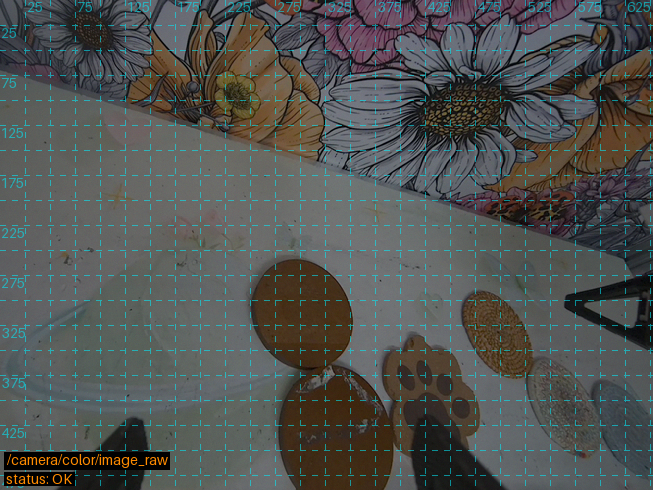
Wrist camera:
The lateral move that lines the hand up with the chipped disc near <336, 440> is 5.0 centimeters right.
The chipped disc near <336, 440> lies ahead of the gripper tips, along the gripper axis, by 13.2 centimeters.
